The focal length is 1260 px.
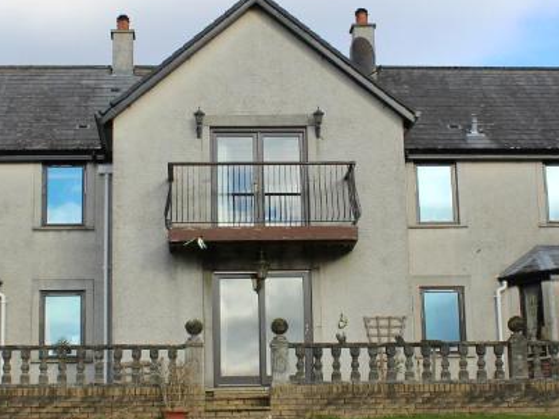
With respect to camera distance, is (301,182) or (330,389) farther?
(301,182)

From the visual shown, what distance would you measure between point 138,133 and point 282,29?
377 centimetres

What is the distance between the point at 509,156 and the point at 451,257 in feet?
8.67

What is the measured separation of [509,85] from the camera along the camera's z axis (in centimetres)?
3062

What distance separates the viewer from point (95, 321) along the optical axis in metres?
27.2

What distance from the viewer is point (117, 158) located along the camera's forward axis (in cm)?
2567

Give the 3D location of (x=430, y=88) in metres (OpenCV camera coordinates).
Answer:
(3.63, -2.92, 30.15)

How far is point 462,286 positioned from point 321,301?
3.67 metres

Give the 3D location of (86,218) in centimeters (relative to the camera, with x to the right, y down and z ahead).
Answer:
(-424, 20, 2763)

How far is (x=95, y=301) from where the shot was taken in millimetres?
27329

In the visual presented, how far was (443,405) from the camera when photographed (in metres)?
21.6

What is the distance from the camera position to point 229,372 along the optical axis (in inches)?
997

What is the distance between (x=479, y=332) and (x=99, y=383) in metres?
9.10

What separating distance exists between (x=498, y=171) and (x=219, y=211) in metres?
6.66

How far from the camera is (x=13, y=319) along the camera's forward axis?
89.2ft

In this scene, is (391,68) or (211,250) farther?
(391,68)

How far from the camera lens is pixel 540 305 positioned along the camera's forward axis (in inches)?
1051

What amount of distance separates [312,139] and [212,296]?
12.6ft

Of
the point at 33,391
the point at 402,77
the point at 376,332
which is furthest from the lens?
the point at 402,77

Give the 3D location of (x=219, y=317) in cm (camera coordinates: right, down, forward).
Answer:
(-120, 215, 2533)

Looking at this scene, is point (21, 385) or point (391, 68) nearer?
point (21, 385)

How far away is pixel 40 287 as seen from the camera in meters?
27.3

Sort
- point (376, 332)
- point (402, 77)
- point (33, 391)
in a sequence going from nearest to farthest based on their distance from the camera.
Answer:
point (33, 391), point (376, 332), point (402, 77)
